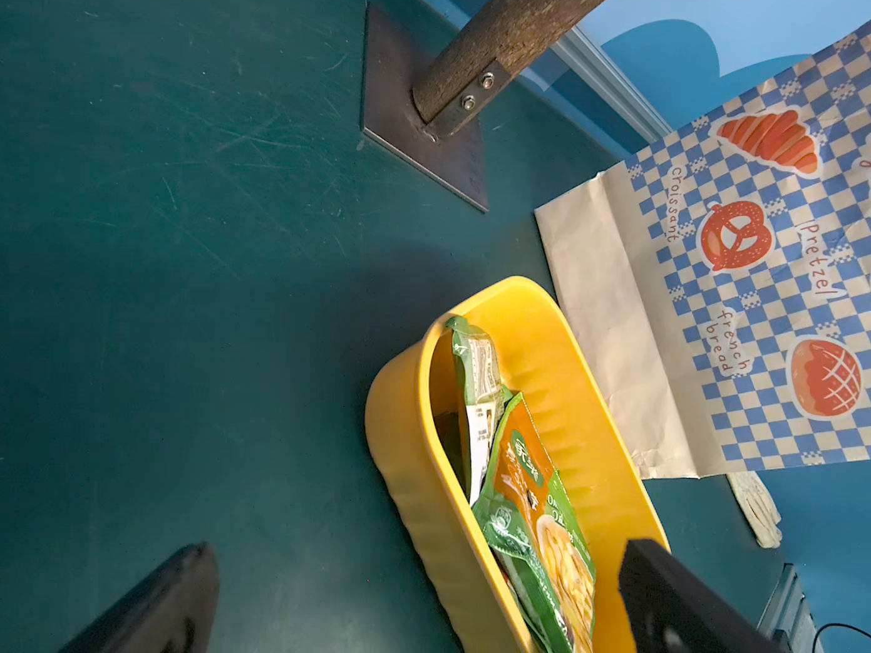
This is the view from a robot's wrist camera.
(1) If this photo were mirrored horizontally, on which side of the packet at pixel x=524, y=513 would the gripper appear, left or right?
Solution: right
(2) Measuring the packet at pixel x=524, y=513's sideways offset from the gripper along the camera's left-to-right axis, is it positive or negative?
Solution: positive
